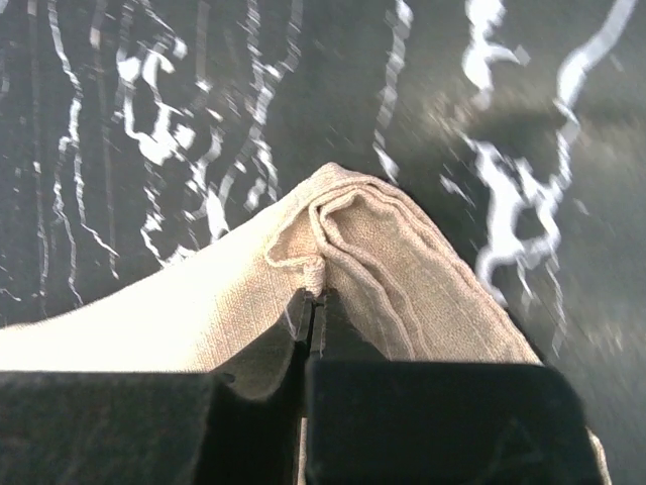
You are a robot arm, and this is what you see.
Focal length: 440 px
[request] depth from camera for the spot at x=509, y=207
Use m. Answer in JSON.
[reply] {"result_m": 0.129}
[request] Would the spot at x=13, y=149 be farther from the viewpoint than the spot at x=279, y=267? Answer in JSON.
[reply] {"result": true}
[request] is the spot at x=102, y=219 nearer to camera compared to the spot at x=598, y=368
Answer in JSON.
[reply] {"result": false}
[request] Estimate the true distance between the spot at x=279, y=267 and the spot at x=102, y=219. Use m. Answer in JSON.
[reply] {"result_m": 0.087}
